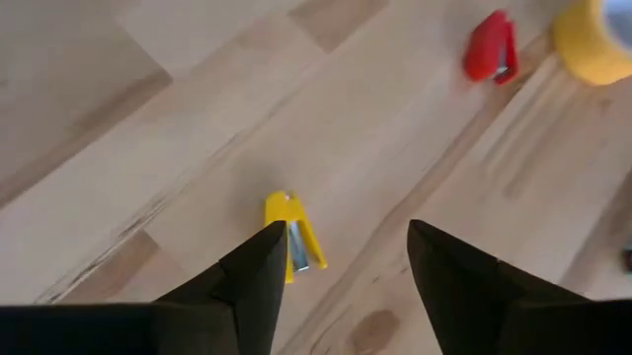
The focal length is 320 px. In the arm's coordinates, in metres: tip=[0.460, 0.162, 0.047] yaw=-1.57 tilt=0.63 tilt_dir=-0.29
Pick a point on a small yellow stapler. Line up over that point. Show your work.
Small yellow stapler: at (283, 206)
Spot straight below the gripper: (322, 239)
Offset right in the picture ≈ -0.021 m
Offset up in the picture ≈ 0.014 m
Picture right, in the arm's axes = (cos(yaw), sin(yaw)) = (cos(-1.57), sin(-1.57)) = (0.001, -1.000)
Picture up, in the arm's axes = (-sin(yaw), cos(yaw)) = (1.000, 0.001)
Move = offset right × picture right + offset up × picture up = -0.021 × (0.001, -1.000) + 0.014 × (1.000, 0.001) = (0.014, 0.021) m
Goal = tip + move = (0.460, 0.162) + (0.014, 0.021) = (0.474, 0.183) m
Length of the move = √(0.014² + 0.021²) = 0.025 m
Already lined up (within 0.02 m)? 0.025 ≥ 0.02, so no
